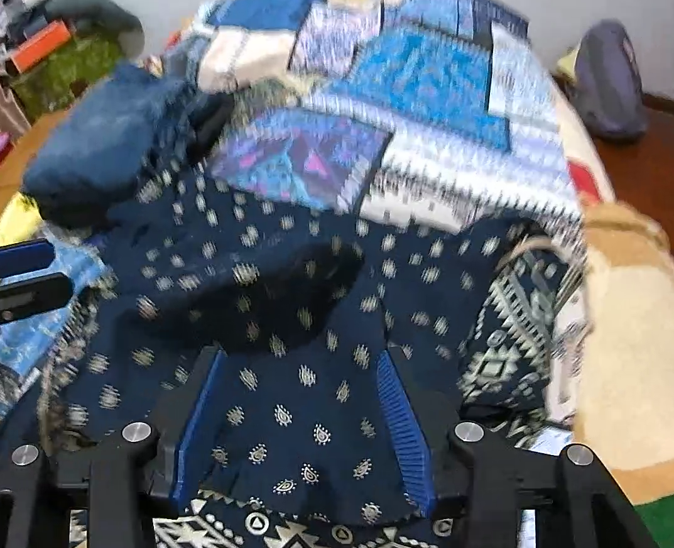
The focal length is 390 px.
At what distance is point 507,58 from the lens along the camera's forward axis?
1.771 feet

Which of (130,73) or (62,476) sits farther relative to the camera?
(130,73)

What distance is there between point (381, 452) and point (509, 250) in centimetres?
17.9

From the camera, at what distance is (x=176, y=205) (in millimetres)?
334

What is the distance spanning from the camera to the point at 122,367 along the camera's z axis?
176mm

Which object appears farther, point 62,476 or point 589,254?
point 589,254

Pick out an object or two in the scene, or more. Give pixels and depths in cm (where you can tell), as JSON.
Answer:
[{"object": "plain blue folded garment", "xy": [102, 141], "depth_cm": 40.0}, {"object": "beige blanket", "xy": [630, 318]}, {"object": "blue patchwork bedspread", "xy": [404, 97]}]

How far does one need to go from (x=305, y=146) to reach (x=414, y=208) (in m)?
0.14

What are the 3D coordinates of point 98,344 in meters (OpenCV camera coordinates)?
(-0.126, 0.039, 0.177)

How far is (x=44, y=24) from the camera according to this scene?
0.97 metres

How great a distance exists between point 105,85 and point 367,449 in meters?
0.61

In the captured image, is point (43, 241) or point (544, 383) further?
point (544, 383)

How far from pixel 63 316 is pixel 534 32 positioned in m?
1.71

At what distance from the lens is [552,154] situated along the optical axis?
43.9 centimetres

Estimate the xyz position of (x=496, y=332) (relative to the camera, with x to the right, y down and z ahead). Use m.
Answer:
(0.114, 0.041, 0.258)

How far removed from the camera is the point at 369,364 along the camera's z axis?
21.7cm

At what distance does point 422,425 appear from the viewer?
0.09 m

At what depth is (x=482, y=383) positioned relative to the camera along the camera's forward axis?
0.23 meters
